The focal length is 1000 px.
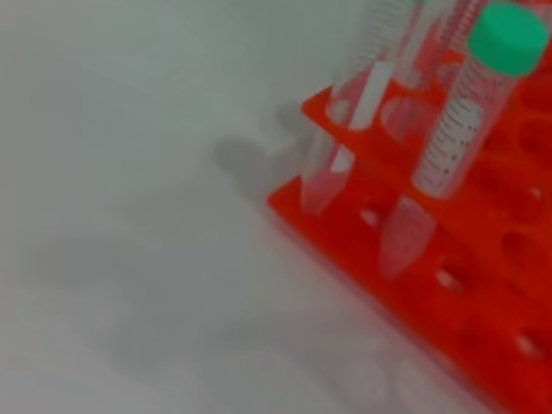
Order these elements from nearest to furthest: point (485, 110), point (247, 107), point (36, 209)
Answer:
point (485, 110) < point (36, 209) < point (247, 107)

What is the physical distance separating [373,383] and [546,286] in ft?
0.212

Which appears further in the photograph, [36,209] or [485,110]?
[36,209]

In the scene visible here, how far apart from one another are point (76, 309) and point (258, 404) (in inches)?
2.47

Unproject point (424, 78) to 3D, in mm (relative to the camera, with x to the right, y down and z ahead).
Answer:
(51, -45, 342)

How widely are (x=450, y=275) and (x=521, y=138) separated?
0.185ft

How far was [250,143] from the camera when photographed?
384 mm

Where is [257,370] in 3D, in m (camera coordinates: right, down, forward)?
(-0.006, 0.051, 0.318)

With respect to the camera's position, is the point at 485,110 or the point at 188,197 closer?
the point at 485,110

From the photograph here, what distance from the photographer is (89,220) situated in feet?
1.114

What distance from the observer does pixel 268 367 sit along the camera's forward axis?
1.048 feet

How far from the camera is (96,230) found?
1.107 feet

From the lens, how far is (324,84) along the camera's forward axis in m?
0.421

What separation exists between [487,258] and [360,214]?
0.225 ft

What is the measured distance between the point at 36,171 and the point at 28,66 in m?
0.053

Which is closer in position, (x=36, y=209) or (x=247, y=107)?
(x=36, y=209)

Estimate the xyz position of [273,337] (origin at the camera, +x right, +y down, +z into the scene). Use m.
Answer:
(-0.001, 0.042, 0.328)

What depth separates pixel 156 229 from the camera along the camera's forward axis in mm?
344

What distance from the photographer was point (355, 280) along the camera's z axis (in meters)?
0.348

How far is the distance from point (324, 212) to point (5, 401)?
12.4cm

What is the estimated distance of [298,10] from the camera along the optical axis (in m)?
0.450

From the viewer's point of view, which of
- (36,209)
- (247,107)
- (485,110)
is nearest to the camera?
(485,110)

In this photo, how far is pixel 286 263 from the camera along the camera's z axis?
0.350 metres
